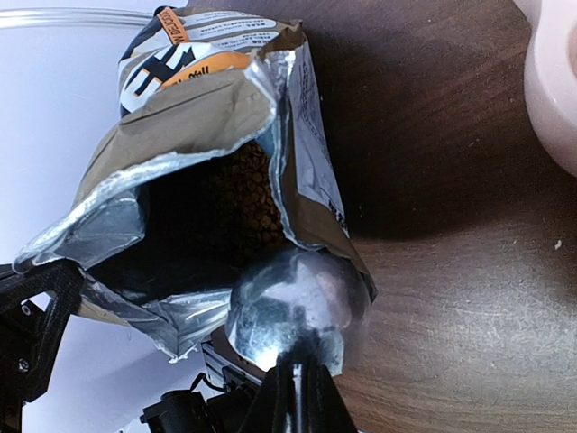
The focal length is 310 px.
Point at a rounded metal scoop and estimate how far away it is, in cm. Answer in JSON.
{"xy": [301, 301], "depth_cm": 9.7}
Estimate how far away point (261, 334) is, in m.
0.097
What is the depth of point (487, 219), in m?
0.138
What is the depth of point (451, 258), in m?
0.157
